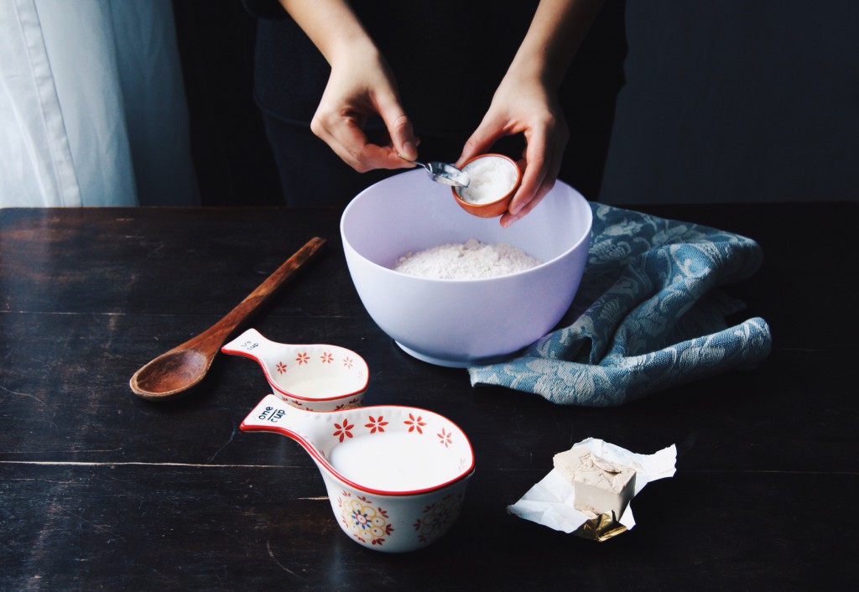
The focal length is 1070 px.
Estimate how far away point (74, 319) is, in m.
1.091
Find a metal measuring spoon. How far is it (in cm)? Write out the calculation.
Position in the image: (444, 173)
Opposite edges: (400, 157), (469, 182)
Size in the image = √((469 − 400)² + (182 − 157)²) = 73 px
Physical size ≈ 7.3 cm
Distance = focal length × physical size / size in the image = 1070 × 7.3 / 73 = 107.0 cm
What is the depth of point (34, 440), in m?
0.939
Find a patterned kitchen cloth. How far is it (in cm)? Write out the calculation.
Position in the image: (643, 316)
Opposite edges: (473, 383), (759, 251)
Size in the image = √((759 − 473)² + (383 − 251)²) = 315 px
Physical size ≈ 30.8 cm
Distance = focal length × physical size / size in the image = 1070 × 30.8 / 315 = 104.6 cm
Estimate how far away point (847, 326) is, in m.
1.080
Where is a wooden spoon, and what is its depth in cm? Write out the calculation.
Position in the image: (211, 340)
Opposite edges: (141, 396), (323, 240)
Size in the image = √((323 − 141)² + (396 − 240)²) = 240 px
Physical size ≈ 22.9 cm
Distance = focal length × physical size / size in the image = 1070 × 22.9 / 240 = 102.1 cm
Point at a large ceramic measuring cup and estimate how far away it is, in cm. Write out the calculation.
Position in the image: (381, 468)
Opposite edges: (255, 408), (460, 506)
Size in the image = √((460 − 255)² + (506 − 408)²) = 227 px
Physical size ≈ 18.0 cm
Distance = focal length × physical size / size in the image = 1070 × 18.0 / 227 = 84.8 cm
